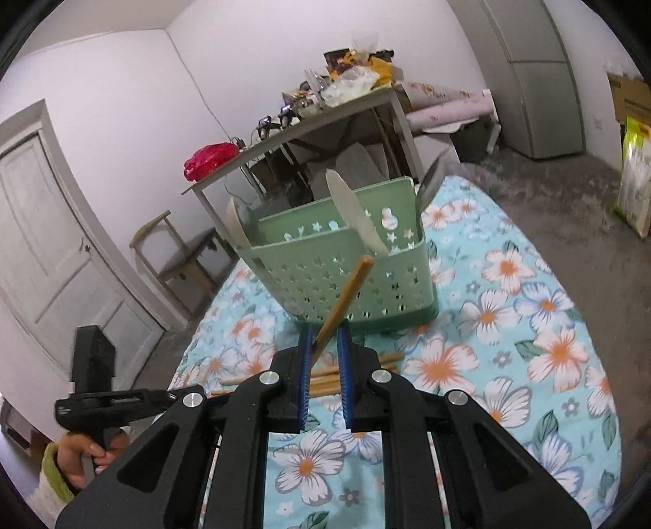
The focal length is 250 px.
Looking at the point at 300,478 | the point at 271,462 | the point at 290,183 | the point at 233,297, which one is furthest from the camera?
the point at 290,183

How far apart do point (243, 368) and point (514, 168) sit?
1910 millimetres

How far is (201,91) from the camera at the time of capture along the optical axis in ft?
6.267

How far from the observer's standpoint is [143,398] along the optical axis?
165 millimetres

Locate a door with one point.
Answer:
(45, 252)

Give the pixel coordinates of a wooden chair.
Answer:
(179,252)

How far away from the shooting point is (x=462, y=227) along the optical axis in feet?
1.029

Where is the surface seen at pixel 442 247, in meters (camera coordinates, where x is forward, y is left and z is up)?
(0.304, -0.159, 0.028)

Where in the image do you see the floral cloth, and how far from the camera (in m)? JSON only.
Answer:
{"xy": [509, 366], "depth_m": 0.160}

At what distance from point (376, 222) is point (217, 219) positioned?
4.228ft

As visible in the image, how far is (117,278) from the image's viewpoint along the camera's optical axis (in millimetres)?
1338

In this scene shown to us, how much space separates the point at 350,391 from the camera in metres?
0.075

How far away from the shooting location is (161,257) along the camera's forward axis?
1.461 meters

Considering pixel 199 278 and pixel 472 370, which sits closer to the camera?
pixel 472 370

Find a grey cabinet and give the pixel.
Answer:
(537, 77)

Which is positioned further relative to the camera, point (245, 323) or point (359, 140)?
point (359, 140)

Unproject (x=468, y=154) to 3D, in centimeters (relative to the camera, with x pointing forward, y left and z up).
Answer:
(154.0, -112.2, 87.7)

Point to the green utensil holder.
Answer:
(343, 276)

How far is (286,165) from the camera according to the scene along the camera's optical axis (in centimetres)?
202.2

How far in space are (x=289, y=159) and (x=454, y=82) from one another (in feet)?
5.377

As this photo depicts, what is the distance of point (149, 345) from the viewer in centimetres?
148.1

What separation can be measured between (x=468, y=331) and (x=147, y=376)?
183.5cm
